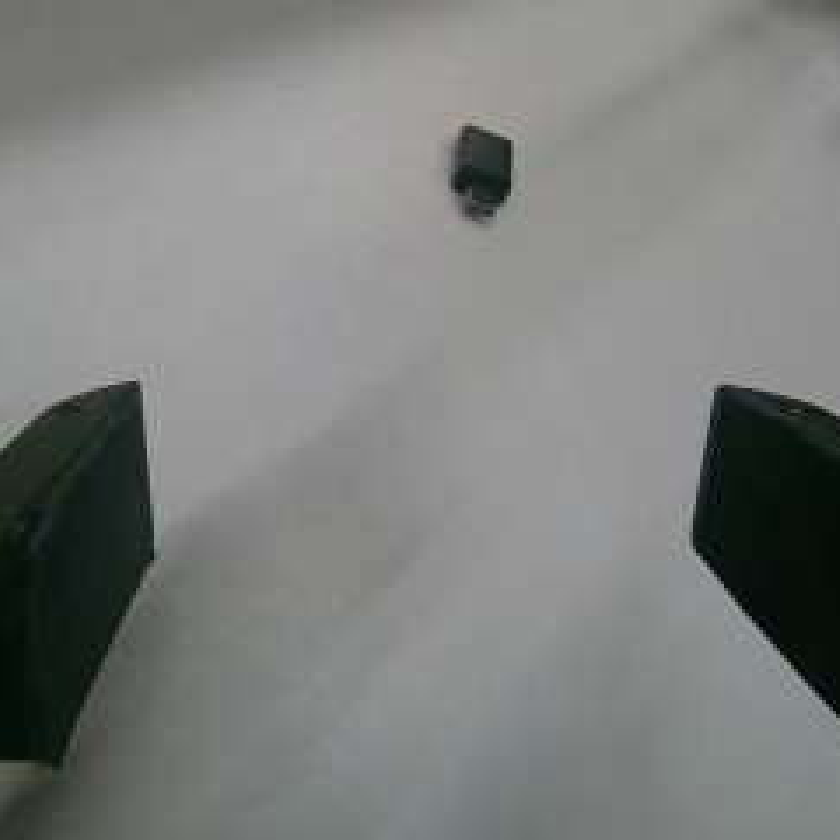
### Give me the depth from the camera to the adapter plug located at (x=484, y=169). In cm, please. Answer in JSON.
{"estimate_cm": 19}

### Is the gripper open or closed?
The gripper is open, with a wide gap between its two jaws.

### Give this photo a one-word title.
Adapter

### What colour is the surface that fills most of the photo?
Pale grey or white

